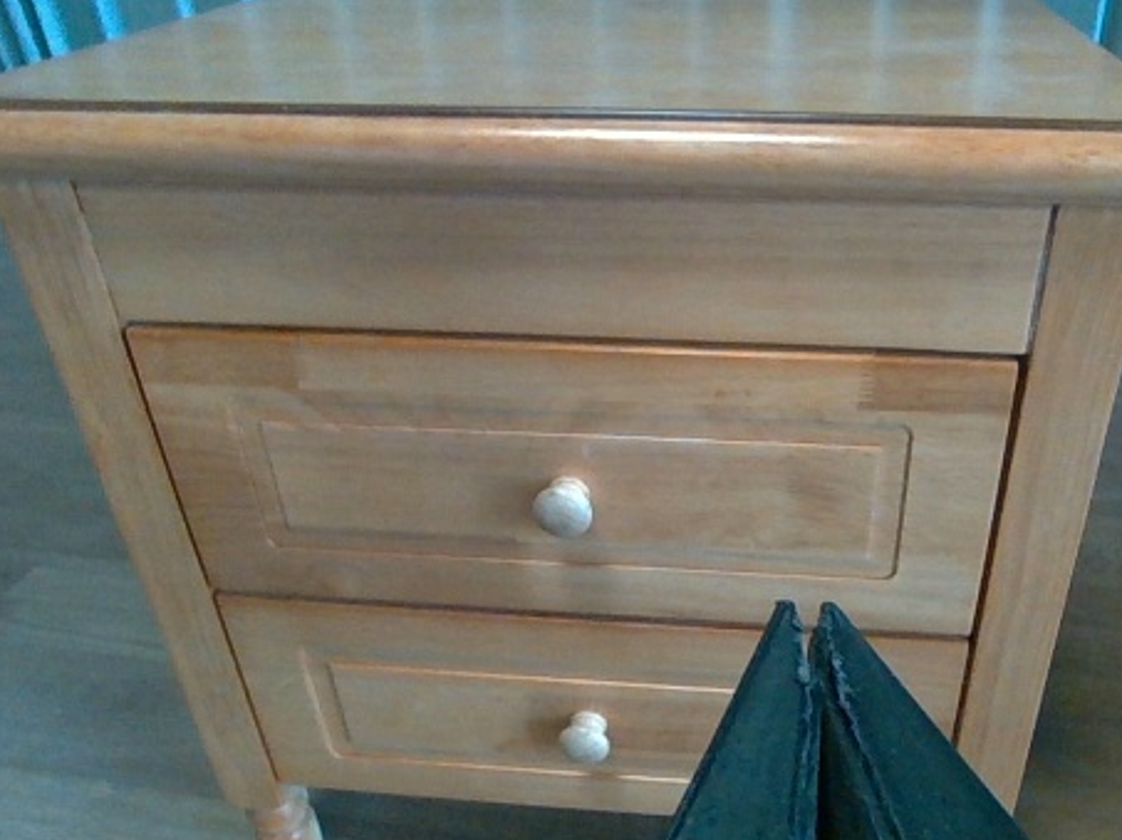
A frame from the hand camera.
Okay, and how long is the drawer near x=372, y=467 (inches)? Answer in JSON.
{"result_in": 14.5}

I want to know how far the pale round knob near x=583, y=739 is from the camera. In inches, please. Answer in JSON.
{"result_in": 19.5}

Find the depth of the drawer near x=372, y=467. In inches, please. Answer in JSON.
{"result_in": 17.2}

Give the 3D distance separating the pale round knob near x=583, y=739 and the drawer near x=372, y=467. In inches, please. Answer in JSON.
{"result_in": 6.9}

